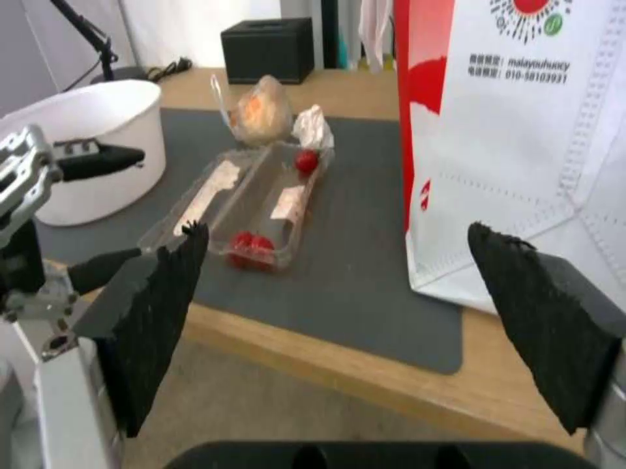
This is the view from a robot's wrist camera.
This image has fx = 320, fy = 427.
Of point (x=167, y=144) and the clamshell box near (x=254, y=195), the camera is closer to the clamshell box near (x=254, y=195).
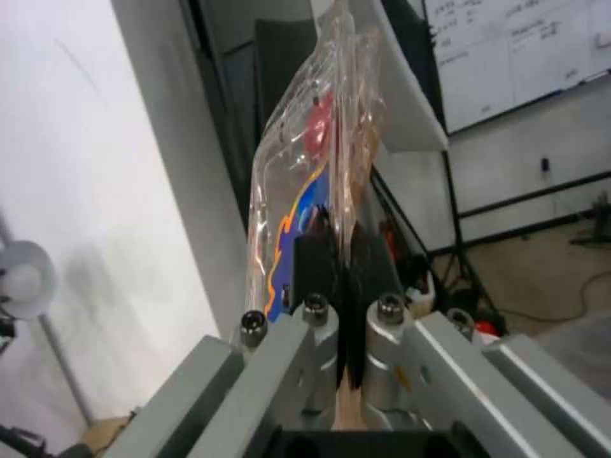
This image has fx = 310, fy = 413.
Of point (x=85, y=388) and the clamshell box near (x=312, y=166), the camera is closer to the clamshell box near (x=312, y=166).
